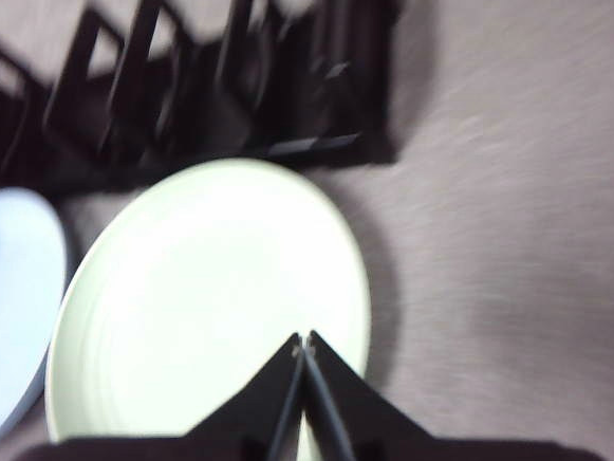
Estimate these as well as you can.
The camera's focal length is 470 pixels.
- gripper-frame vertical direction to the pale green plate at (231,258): Down
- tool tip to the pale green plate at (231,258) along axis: 6.7 inches
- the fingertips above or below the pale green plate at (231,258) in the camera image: Below
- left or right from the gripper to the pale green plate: Left
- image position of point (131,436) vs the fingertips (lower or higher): Lower
